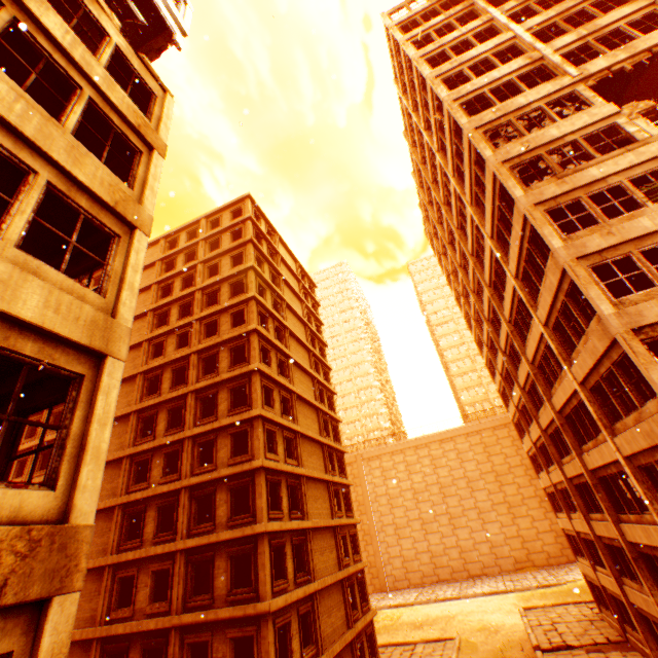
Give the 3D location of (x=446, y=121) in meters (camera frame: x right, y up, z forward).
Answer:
(6.83, 12.01, 19.08)

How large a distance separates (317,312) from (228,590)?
2866 cm

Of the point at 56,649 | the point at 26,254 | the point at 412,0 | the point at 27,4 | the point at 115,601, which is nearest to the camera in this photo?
the point at 56,649

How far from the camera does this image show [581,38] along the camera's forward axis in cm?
1648

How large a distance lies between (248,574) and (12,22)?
2554 centimetres

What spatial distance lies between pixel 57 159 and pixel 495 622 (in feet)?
130

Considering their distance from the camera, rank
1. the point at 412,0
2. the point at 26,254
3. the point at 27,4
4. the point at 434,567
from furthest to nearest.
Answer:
1. the point at 434,567
2. the point at 412,0
3. the point at 27,4
4. the point at 26,254

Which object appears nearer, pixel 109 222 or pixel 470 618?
pixel 109 222

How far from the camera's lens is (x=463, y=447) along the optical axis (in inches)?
1975

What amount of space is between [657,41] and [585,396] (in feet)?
52.4

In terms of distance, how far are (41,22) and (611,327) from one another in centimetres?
1587

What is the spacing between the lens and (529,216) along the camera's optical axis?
42.7 ft

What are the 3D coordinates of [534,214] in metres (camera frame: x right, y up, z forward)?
(8.07, 4.51, 12.95)

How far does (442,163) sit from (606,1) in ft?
35.7

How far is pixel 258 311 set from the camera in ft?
80.7

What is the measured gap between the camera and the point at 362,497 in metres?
52.3

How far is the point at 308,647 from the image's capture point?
16.9 meters

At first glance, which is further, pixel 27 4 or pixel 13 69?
pixel 13 69

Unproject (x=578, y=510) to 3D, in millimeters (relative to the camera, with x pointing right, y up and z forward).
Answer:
(15073, -10971, 19891)

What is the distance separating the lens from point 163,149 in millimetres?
8742

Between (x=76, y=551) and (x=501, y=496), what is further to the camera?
(x=501, y=496)

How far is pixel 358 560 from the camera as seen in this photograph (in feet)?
87.6

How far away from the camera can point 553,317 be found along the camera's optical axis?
14.5 metres
